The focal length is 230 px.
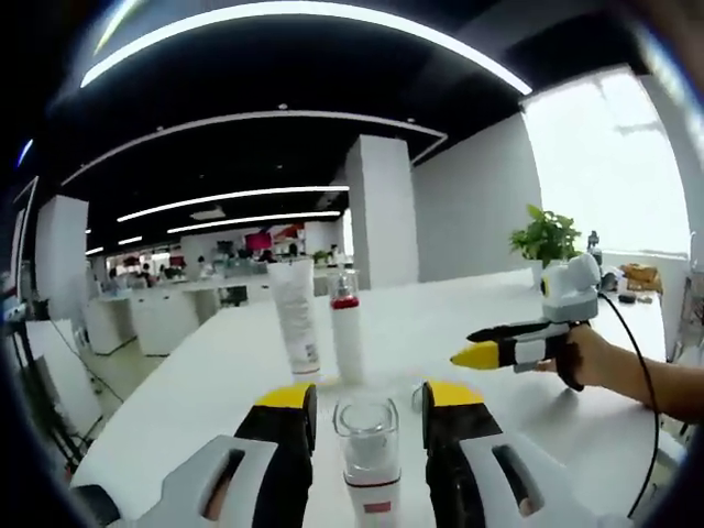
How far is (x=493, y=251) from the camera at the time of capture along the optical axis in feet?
8.54

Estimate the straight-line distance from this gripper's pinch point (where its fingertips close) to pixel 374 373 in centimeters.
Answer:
25.3

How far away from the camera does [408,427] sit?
219 millimetres

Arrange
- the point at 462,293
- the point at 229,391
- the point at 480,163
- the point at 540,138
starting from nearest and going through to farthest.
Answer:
the point at 229,391 → the point at 462,293 → the point at 540,138 → the point at 480,163

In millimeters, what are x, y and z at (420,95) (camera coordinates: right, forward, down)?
(676, 2064, -2154)

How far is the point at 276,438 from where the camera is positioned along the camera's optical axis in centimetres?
6.0

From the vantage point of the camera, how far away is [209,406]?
9.59 inches

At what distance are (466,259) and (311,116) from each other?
2.82 m

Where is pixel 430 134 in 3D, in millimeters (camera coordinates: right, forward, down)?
(1040, 3012, -2216)

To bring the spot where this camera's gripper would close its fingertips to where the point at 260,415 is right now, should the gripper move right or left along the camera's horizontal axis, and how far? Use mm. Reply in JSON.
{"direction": "left", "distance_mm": 37}

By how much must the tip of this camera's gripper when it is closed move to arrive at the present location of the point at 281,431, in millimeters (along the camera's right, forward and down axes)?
(-26, -61, 2)

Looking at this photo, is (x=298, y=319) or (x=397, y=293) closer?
(x=298, y=319)

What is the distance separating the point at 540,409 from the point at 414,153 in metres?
4.22

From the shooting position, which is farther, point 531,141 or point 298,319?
point 531,141

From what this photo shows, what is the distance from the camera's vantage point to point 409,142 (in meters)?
3.27

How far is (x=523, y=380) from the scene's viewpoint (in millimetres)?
259

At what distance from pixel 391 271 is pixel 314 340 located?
3.01m

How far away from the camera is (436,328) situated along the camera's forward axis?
1.753ft

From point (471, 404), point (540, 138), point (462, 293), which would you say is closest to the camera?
point (471, 404)

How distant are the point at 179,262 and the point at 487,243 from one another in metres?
5.77

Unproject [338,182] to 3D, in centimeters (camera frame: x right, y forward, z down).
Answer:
(-50.0, 437.4, -191.9)

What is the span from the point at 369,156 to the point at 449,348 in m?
3.17

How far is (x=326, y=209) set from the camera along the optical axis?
5.30m

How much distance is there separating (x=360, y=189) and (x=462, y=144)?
1.68 m

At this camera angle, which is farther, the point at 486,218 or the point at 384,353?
the point at 486,218

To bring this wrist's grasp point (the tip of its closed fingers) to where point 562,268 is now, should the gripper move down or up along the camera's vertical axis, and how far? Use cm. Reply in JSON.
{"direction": "up", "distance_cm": 6.1}

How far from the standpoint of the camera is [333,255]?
4599 mm
